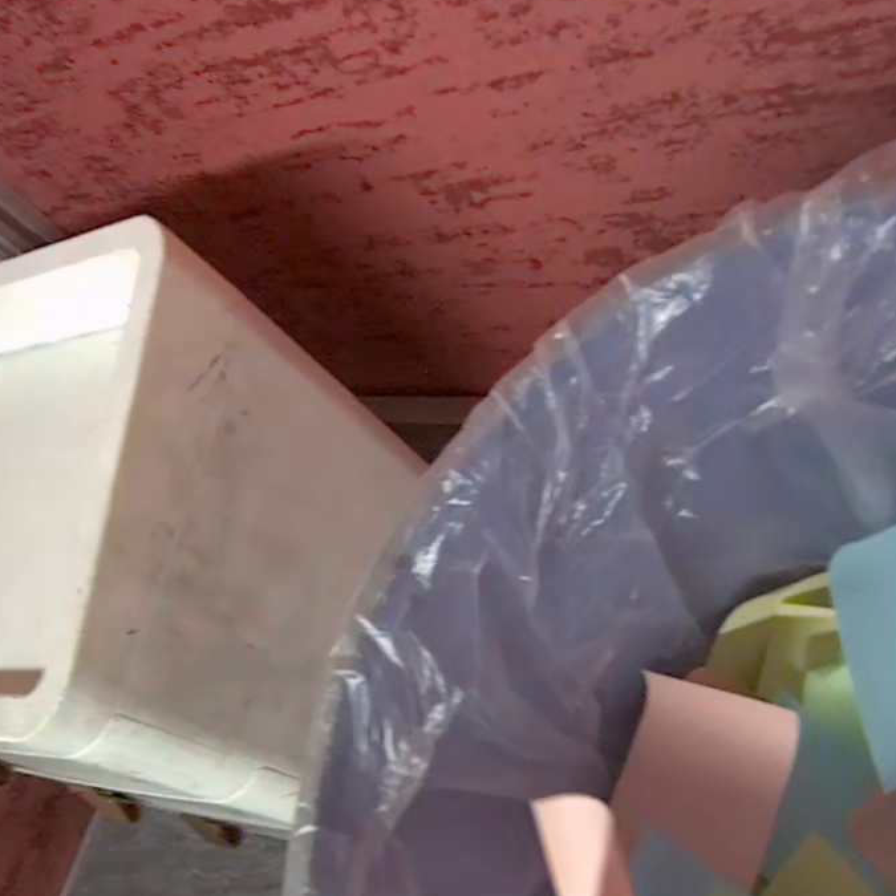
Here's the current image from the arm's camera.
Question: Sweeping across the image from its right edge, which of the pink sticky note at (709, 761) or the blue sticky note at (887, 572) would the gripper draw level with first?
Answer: the blue sticky note

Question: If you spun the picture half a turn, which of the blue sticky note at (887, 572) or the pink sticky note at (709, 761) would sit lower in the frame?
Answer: the blue sticky note

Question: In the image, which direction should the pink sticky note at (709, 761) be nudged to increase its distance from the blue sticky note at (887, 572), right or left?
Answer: left

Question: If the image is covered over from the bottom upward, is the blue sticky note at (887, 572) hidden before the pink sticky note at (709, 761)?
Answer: no

